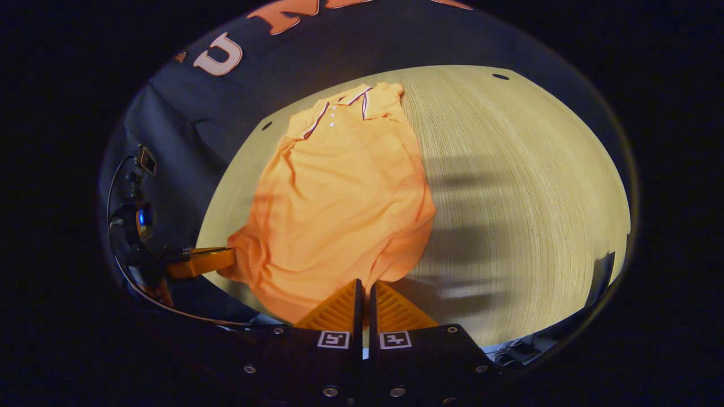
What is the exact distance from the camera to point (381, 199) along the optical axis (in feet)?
0.639

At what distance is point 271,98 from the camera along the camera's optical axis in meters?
0.551

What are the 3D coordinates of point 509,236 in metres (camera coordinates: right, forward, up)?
(0.135, 0.127, -0.030)

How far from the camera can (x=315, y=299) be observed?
0.533 feet

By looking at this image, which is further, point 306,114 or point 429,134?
point 306,114

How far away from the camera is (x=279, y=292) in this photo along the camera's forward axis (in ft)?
0.579

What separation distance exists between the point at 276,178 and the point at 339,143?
126 mm

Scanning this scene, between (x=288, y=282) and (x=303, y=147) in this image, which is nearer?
(x=288, y=282)

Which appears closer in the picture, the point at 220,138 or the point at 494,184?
the point at 494,184

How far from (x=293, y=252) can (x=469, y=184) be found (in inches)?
8.54

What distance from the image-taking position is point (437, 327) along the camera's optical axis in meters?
0.066

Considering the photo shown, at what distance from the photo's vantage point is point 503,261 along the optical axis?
0.392 ft

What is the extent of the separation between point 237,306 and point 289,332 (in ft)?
0.916

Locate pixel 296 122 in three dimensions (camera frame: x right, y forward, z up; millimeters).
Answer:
(-166, 385, 243)

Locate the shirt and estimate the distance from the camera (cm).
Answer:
(340,210), 20.8 cm

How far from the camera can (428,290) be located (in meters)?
0.135

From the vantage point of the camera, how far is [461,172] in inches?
7.01

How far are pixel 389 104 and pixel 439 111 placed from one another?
0.308ft
